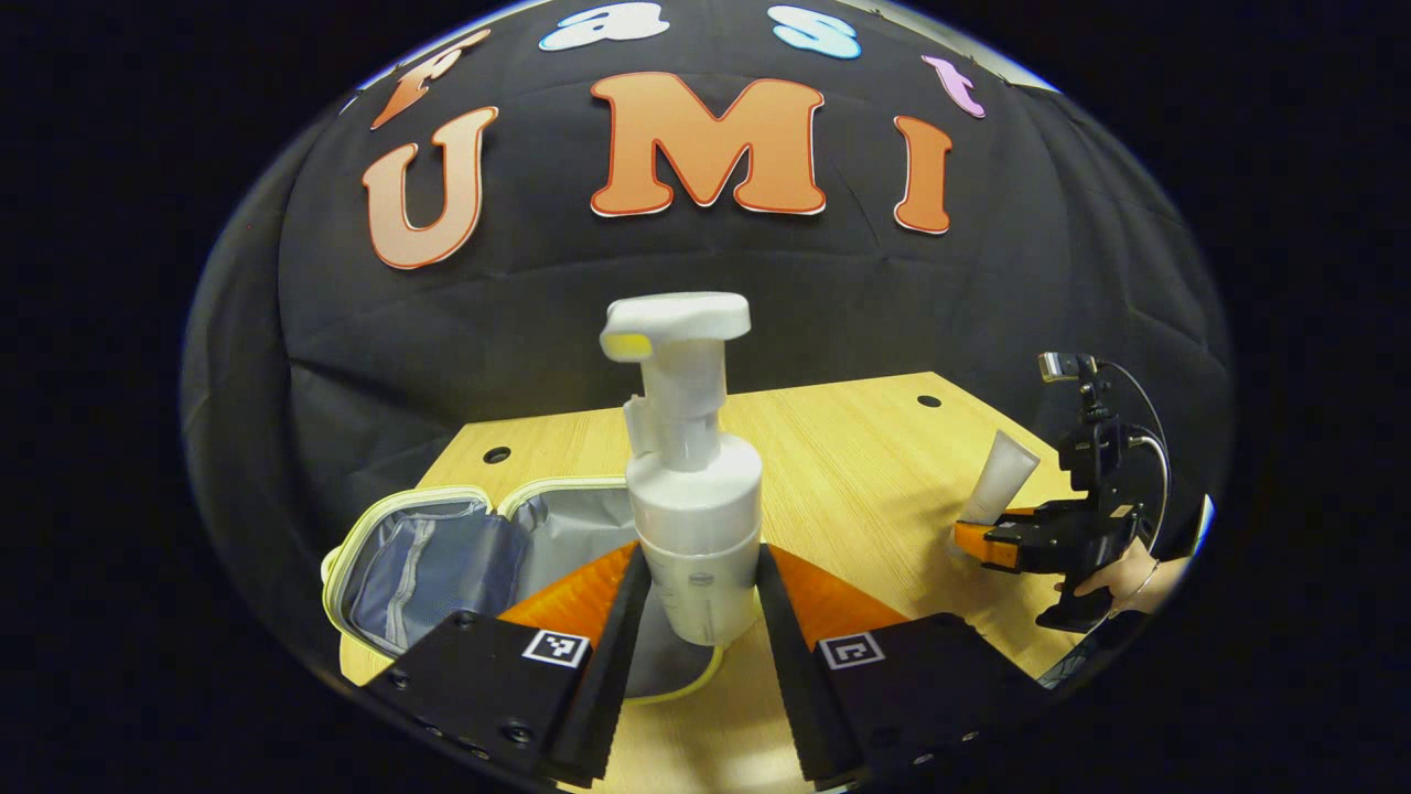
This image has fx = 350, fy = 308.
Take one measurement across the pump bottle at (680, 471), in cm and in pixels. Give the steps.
Actual size: about 4.3 cm
Opposite edges: (626, 476), (762, 464)
Apparent size = sqrt((762 - 626)^2 + (476 - 464)^2) = 137 px
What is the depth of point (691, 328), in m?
0.08
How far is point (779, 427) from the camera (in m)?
0.60
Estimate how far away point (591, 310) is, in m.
0.56
